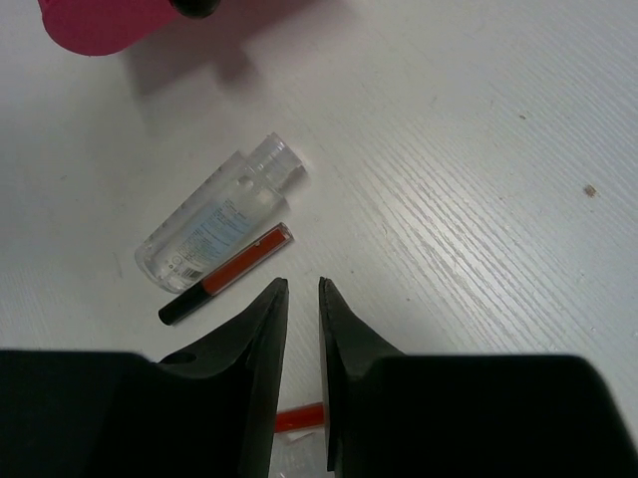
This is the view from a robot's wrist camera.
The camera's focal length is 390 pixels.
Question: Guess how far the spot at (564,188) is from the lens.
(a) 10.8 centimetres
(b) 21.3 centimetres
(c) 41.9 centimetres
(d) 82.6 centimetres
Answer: b

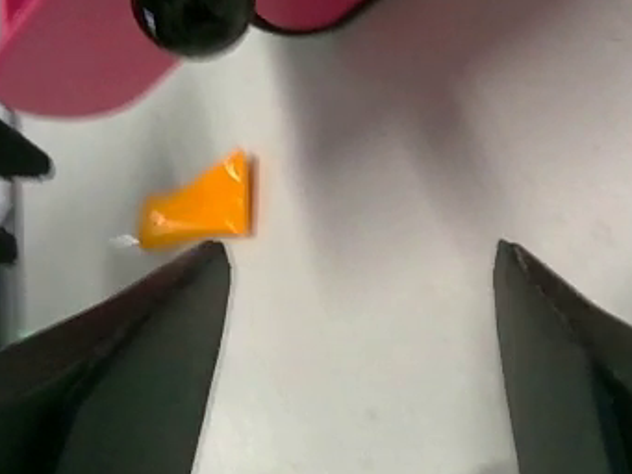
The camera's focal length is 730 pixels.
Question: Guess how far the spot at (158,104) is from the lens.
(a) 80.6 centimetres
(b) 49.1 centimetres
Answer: b

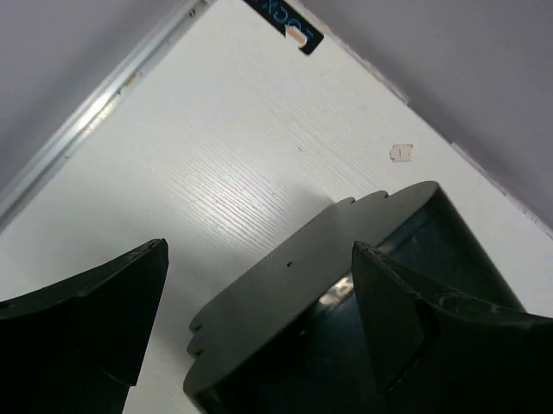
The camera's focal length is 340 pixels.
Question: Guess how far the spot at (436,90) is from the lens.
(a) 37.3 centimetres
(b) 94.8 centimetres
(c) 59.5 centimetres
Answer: a

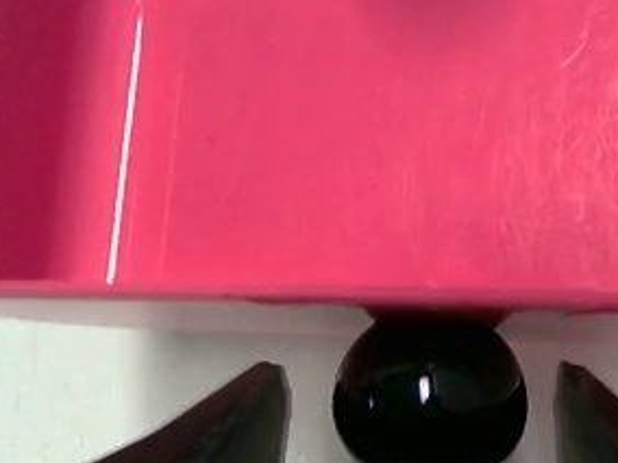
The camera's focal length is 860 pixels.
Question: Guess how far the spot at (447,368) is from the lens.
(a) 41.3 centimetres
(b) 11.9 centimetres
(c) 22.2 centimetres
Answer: b

